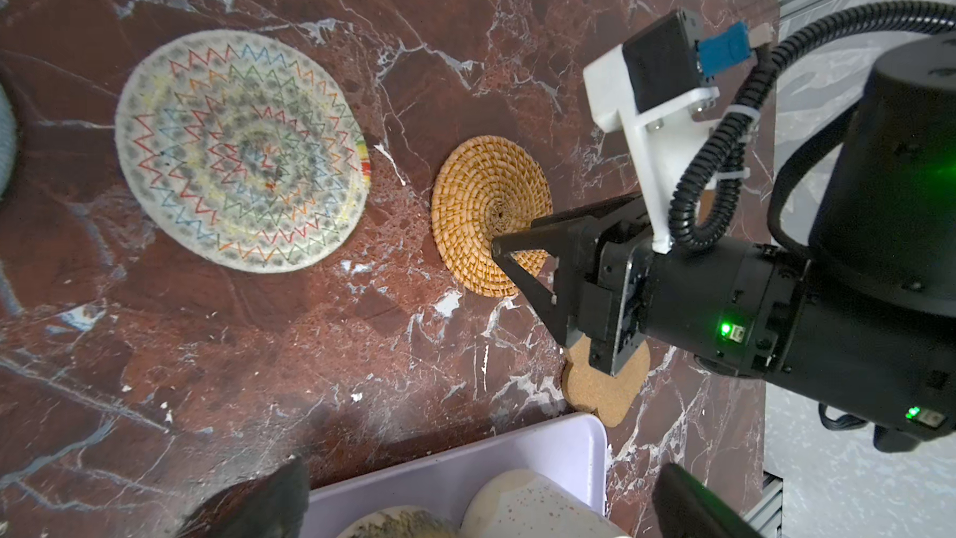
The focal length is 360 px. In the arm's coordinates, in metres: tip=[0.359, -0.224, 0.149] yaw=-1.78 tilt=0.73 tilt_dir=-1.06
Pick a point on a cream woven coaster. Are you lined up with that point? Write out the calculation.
Cream woven coaster: pixel (242, 150)
Where the gripper would land if lowered straight down: (342, 370)
Error right in the picture ≈ -0.048 m
Error up in the picture ≈ 0.107 m
Picture right, in the arm's axes = (cos(yaw), sin(yaw)) = (cos(-1.78), sin(-1.78)) = (-0.208, -0.978)
Picture up, in the arm's axes = (-sin(yaw), cos(yaw)) = (0.978, -0.208)
Move = error right · picture right + error up · picture up = -0.048 · (-0.208, -0.978) + 0.107 · (0.978, -0.208) = (0.115, 0.025) m
Target = tip + move = (0.359, -0.224) + (0.115, 0.025) = (0.474, -0.199) m
Distance to move = √(0.115² + 0.025²) = 0.118 m
Lined up (within 0.02 m)? 0.118 ≥ 0.02, so no
